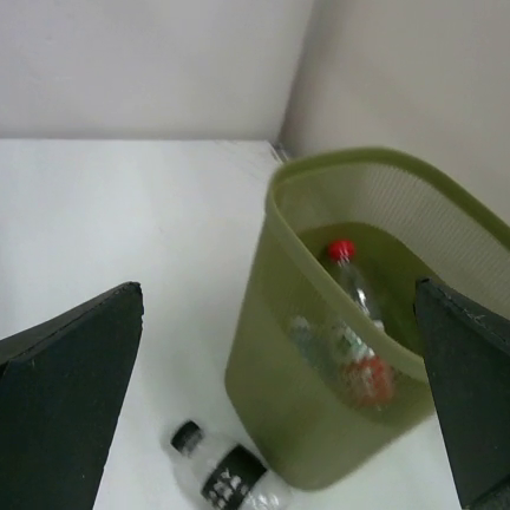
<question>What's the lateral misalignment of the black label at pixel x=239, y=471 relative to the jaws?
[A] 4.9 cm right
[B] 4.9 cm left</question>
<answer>B</answer>
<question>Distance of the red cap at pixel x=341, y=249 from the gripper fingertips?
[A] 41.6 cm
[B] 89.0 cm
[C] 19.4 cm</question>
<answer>A</answer>
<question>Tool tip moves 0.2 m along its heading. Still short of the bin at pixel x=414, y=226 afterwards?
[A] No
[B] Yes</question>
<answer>B</answer>
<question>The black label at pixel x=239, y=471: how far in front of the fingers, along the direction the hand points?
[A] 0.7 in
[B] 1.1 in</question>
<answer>B</answer>
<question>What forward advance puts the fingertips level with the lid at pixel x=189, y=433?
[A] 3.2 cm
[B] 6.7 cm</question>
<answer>B</answer>
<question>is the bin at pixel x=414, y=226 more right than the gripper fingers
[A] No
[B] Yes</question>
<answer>B</answer>
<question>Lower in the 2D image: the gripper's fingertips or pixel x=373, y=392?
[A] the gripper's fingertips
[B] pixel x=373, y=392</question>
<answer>B</answer>
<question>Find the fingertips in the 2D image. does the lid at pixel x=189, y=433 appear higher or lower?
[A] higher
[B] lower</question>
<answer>B</answer>
